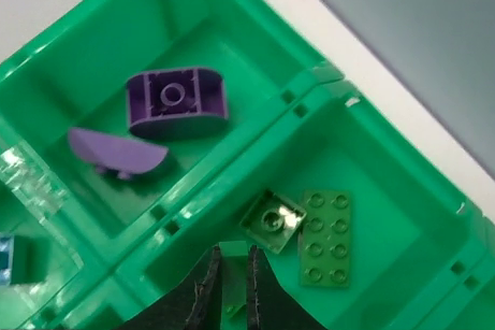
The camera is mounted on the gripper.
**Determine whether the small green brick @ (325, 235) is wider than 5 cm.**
No

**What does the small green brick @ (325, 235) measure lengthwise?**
6.2 cm

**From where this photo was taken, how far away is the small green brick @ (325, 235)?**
27.4 cm

